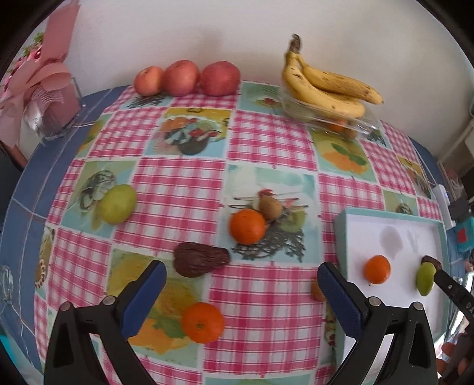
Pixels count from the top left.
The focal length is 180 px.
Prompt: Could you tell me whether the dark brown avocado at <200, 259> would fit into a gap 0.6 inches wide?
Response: no

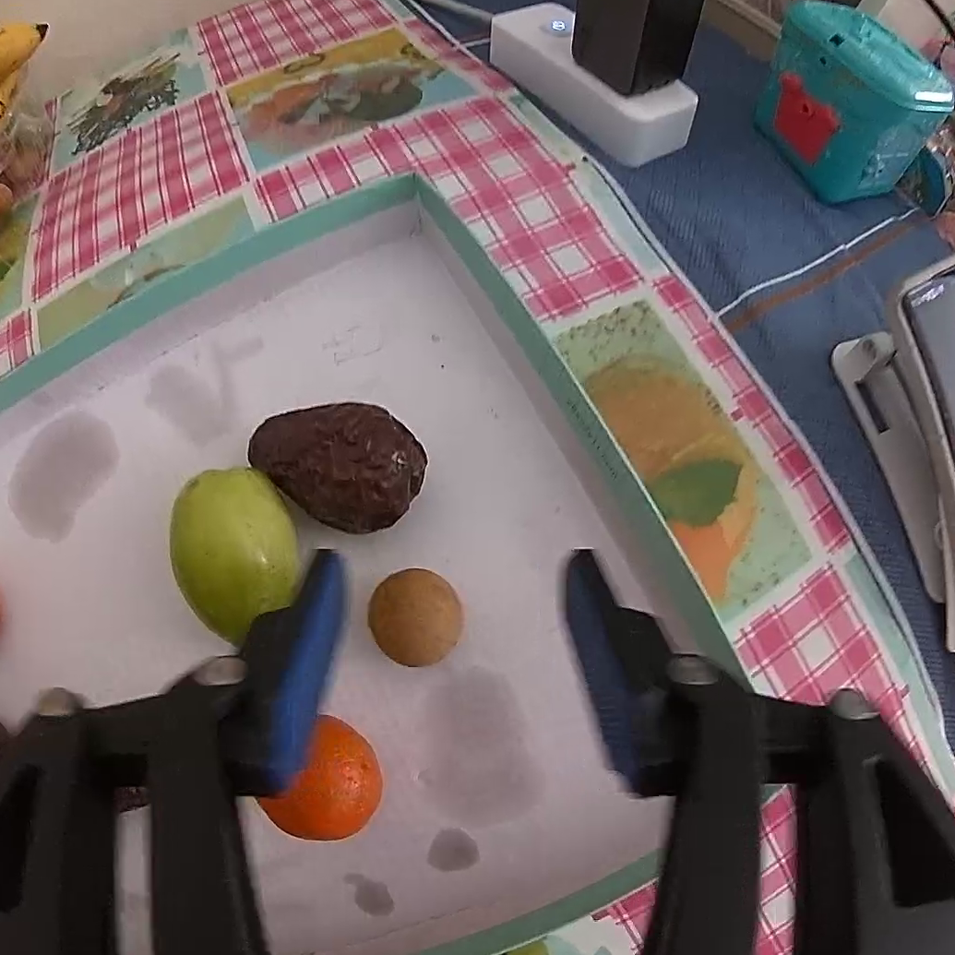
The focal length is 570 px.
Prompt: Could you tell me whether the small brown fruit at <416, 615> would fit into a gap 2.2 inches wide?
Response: yes

